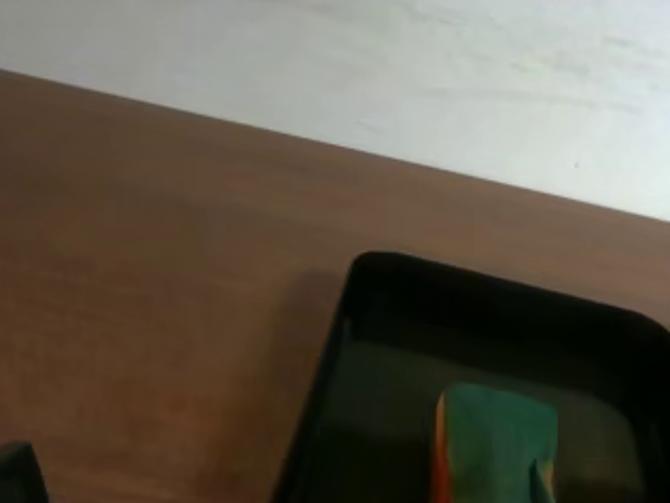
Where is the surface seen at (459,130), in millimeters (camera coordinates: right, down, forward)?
(112, -108, 608)

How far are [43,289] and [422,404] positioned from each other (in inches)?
8.50

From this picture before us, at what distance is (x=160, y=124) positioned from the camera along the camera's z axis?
608 mm

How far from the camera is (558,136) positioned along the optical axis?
0.594 metres

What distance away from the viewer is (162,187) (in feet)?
1.680

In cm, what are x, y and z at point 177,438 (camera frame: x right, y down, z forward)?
(-7.0, 8.4, 31.8)

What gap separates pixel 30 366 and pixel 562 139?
0.455 metres

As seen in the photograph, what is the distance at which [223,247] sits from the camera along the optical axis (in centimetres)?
45.8

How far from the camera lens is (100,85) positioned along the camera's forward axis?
25.57 inches

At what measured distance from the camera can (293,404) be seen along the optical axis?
0.347 m

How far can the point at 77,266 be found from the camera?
41.5cm

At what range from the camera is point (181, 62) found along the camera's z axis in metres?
0.624

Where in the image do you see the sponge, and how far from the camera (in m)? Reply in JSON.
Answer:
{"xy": [503, 497], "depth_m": 0.278}

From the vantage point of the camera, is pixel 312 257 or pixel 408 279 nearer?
pixel 408 279

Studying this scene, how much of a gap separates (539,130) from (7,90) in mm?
466

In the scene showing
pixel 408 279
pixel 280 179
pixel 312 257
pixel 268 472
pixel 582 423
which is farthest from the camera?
pixel 280 179

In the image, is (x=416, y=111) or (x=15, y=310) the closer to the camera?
(x=15, y=310)

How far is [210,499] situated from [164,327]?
11.5 cm
